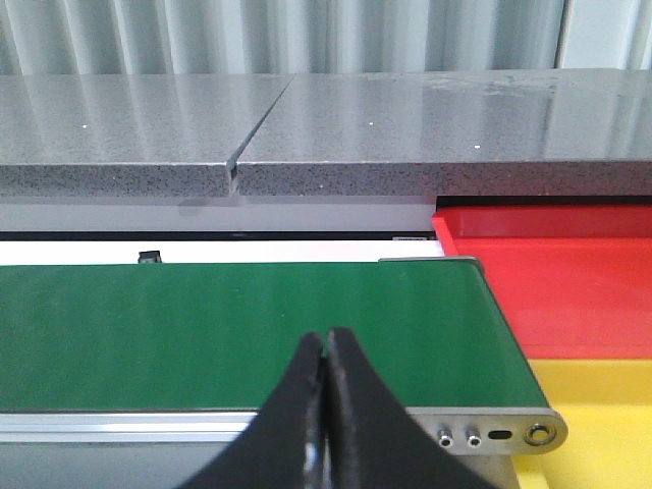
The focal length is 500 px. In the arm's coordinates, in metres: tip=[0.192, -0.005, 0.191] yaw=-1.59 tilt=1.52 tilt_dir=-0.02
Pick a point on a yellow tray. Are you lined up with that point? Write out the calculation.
Yellow tray: at (601, 396)
Where the gripper would land, going straight down: below the picture
Error right in the picture ≈ 0.176 m
Error up in the picture ≈ 0.169 m
Picture right, in the arm's axes = (cos(yaw), sin(yaw)) = (cos(-1.59), sin(-1.59)) = (-0.019, -1.000)
Picture up, in the arm's axes = (-sin(yaw), cos(yaw)) = (1.000, -0.019)
Move = error right * picture right + error up * picture up = 0.176 * (-0.019, -1.000) + 0.169 * (1.000, -0.019) = (0.166, -0.179) m
New position = tip + move = (0.192, -0.005) + (0.166, -0.179) = (0.358, -0.184) m
Length of the move = sqrt(0.166^2 + (-0.179)^2) = 0.244 m
Lined up (within 0.02 m)? 0.244 >= 0.02, so no
